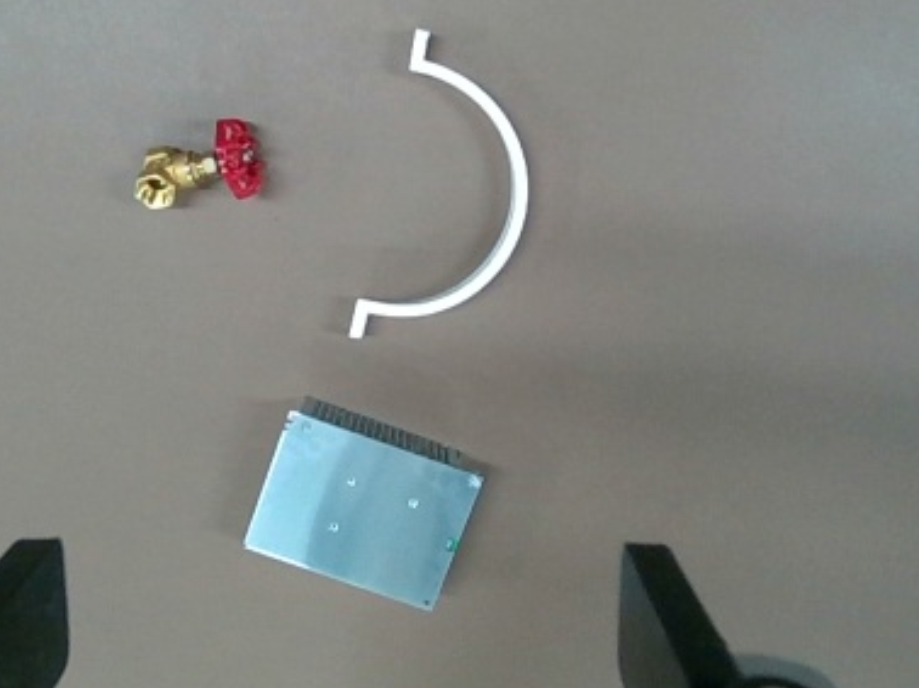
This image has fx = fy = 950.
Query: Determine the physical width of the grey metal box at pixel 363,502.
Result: I'd put it at 13.2 centimetres.
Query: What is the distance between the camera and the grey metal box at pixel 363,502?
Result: The camera is 60.2 centimetres from the grey metal box at pixel 363,502.
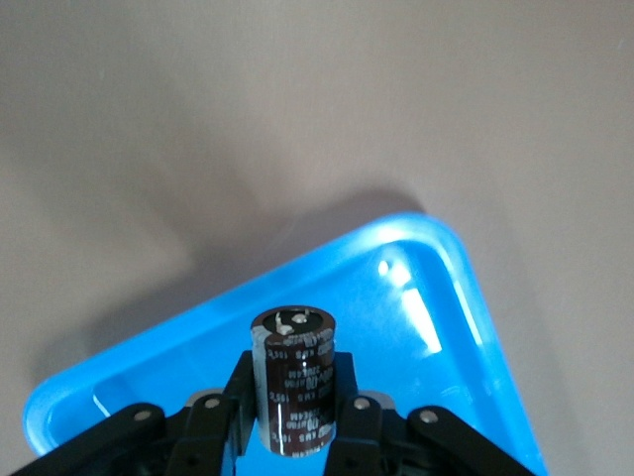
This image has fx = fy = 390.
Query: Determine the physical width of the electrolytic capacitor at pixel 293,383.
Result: I'd put it at 2.8 centimetres.
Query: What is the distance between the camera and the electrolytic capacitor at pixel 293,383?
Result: The camera is 13.1 centimetres from the electrolytic capacitor at pixel 293,383.
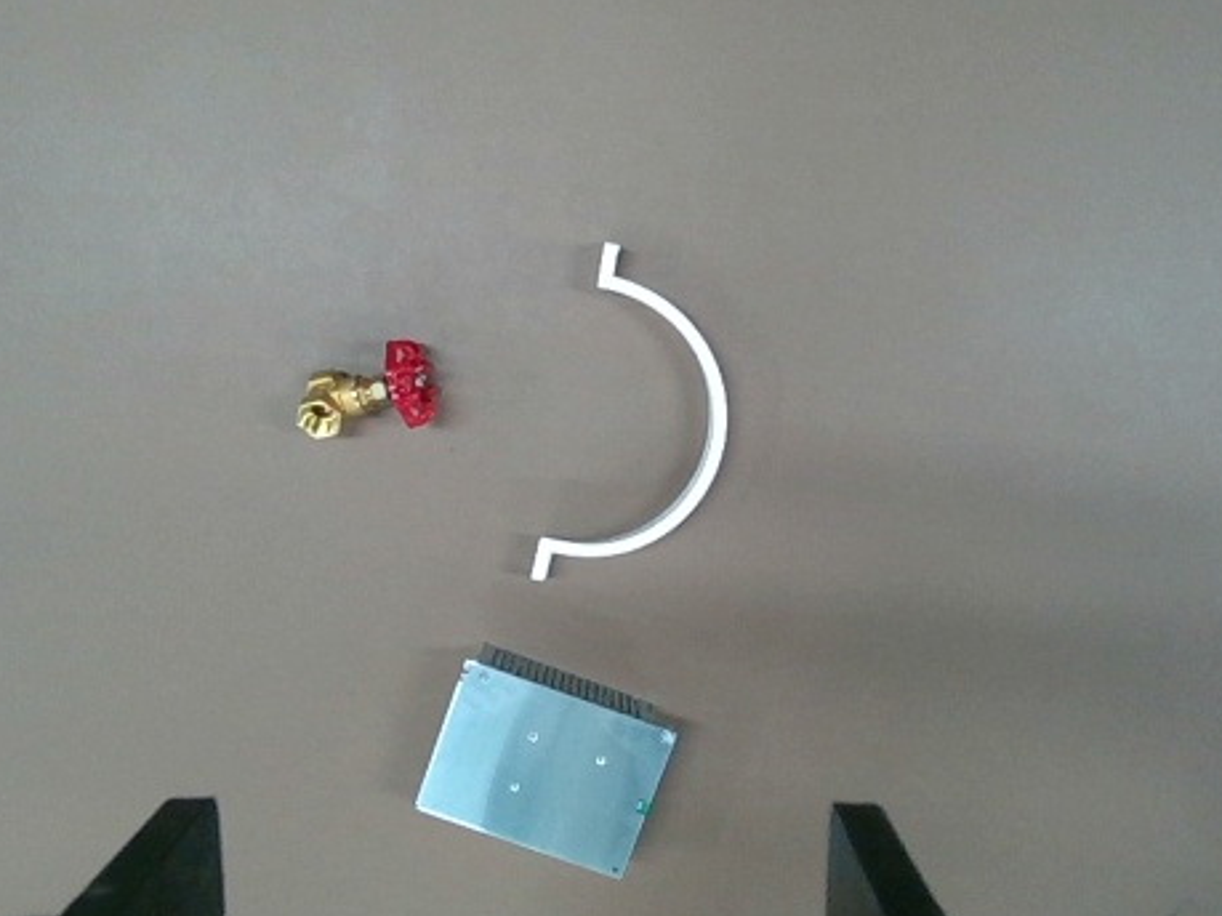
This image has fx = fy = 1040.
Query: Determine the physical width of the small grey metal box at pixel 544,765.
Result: I'd put it at 13.1 centimetres.
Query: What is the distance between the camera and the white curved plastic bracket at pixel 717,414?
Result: The camera is 59.2 centimetres from the white curved plastic bracket at pixel 717,414.
